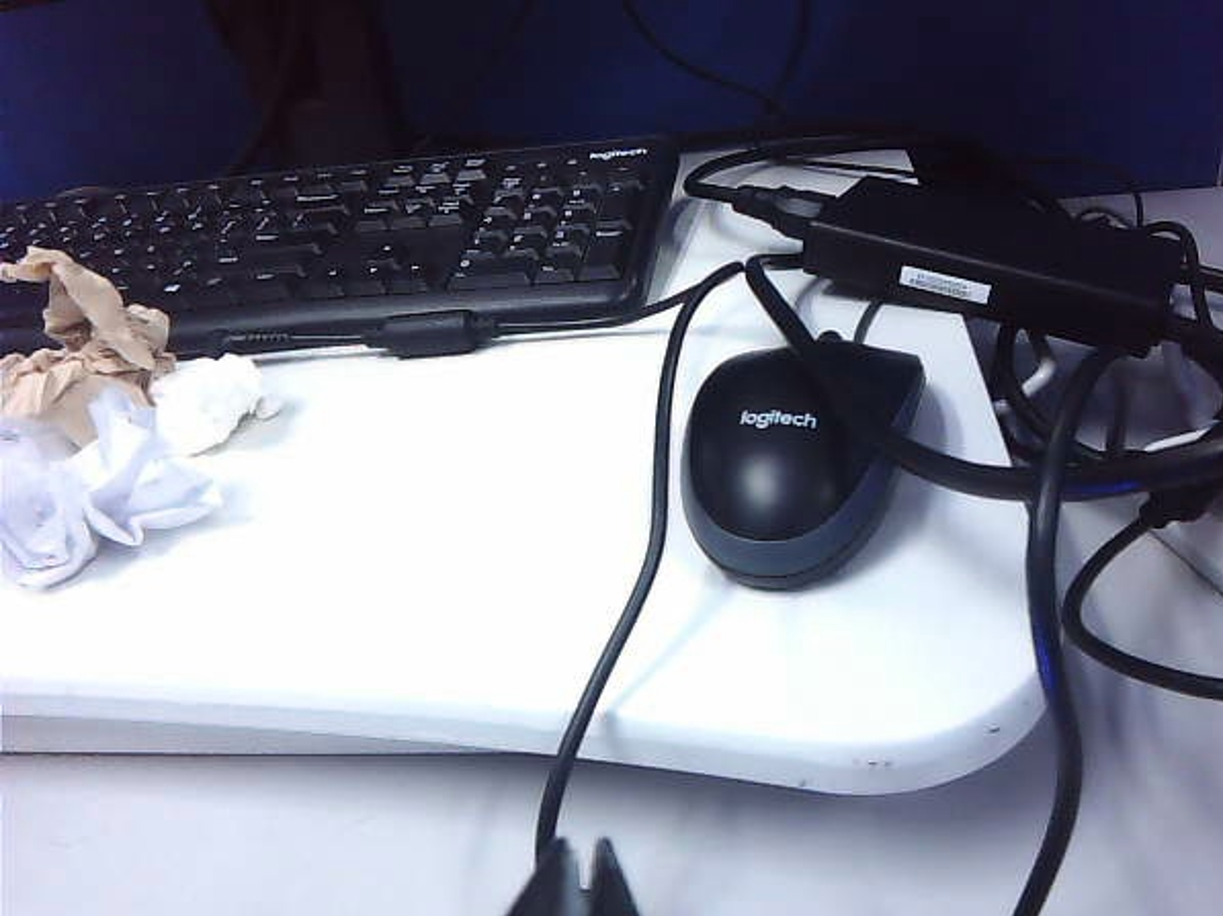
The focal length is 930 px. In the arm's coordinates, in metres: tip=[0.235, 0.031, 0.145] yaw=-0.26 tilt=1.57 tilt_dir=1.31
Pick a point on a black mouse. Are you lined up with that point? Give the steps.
Black mouse: pixel (785, 490)
Spot straight below the gripper: below the picture
Error right in the picture ≈ 0.029 m
Error up in the picture ≈ 0.132 m
Picture right, in the arm's axes = (cos(yaw), sin(yaw)) = (cos(-0.26), sin(-0.26)) = (0.966, -0.257)
Picture up, in the arm's axes = (-sin(yaw), cos(yaw)) = (0.257, 0.966)
Move = error right · picture right + error up · picture up = 0.029 · (0.966, -0.257) + 0.132 · (0.257, 0.966) = (0.062, 0.120) m
Target = tip + move = (0.235, 0.031) + (0.062, 0.120) = (0.297, 0.151) m
Distance to move = √(0.062² + 0.120²) = 0.135 m
Lined up (within 0.02 m)? 0.135 ≥ 0.02, so no
